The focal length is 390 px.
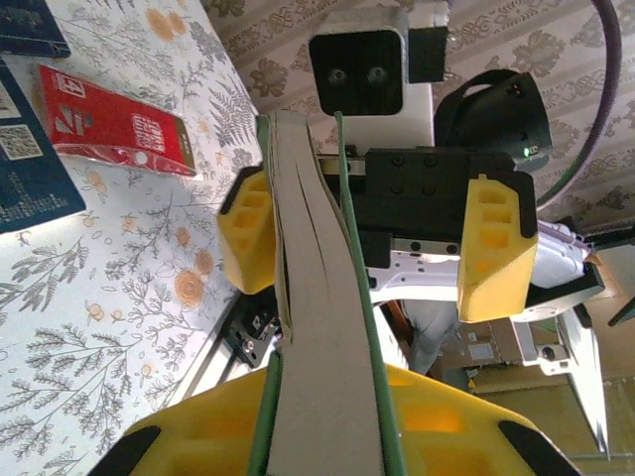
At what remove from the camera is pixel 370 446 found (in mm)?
53

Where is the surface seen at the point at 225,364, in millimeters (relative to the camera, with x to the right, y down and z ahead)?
(-105, 138, 423)

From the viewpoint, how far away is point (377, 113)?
7.40 inches

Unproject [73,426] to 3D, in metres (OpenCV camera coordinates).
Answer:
(-0.175, 0.133, 0.271)

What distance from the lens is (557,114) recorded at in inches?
24.17

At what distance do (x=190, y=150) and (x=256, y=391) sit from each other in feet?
1.387

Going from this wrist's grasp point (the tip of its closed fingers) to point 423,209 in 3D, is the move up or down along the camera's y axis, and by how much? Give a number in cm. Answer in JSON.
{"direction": "up", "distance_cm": 4.9}

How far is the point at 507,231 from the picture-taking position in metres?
0.144

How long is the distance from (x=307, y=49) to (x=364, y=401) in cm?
67.3

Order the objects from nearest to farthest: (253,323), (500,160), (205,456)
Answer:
(205,456) < (500,160) < (253,323)

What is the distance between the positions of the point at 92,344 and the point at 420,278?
1.093 ft

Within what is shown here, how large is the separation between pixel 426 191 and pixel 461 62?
508 millimetres

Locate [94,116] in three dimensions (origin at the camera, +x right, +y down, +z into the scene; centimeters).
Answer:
(-20.5, -11.1, 34.6)

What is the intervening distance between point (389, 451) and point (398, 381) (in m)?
0.024

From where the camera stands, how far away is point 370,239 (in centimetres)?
21.4

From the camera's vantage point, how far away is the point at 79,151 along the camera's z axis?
32.5 cm

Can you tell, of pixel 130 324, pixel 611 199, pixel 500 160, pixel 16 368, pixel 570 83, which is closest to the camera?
pixel 500 160

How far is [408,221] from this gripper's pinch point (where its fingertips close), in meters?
0.129

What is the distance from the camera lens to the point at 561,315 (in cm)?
71.7

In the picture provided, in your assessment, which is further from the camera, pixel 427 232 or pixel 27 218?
pixel 27 218

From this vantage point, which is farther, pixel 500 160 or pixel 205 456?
pixel 500 160

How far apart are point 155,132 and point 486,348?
190.6 centimetres

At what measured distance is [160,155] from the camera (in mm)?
404

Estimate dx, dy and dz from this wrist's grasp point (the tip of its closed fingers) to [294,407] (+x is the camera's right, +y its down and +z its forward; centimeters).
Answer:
(-0.6, -0.8, -3.4)

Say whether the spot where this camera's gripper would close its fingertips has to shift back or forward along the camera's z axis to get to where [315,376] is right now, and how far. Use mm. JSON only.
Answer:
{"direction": "back", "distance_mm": 32}

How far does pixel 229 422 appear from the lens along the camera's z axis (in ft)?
0.237

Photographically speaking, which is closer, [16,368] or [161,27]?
[16,368]
